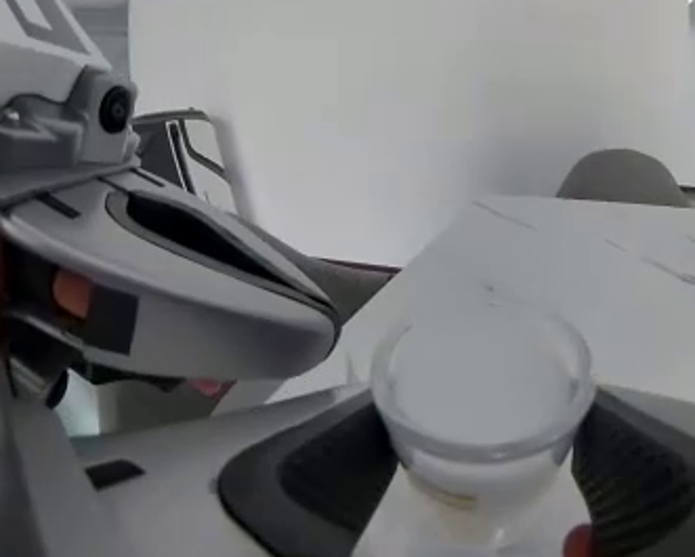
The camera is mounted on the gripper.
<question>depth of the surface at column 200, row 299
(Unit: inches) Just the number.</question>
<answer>3.8</answer>
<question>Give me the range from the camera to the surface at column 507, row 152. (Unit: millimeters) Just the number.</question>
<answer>1068</answer>
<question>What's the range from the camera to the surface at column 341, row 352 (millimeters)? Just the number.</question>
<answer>227</answer>
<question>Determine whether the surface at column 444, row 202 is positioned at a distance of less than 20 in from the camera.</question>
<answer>nope</answer>
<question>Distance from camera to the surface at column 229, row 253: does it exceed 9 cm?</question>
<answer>yep</answer>
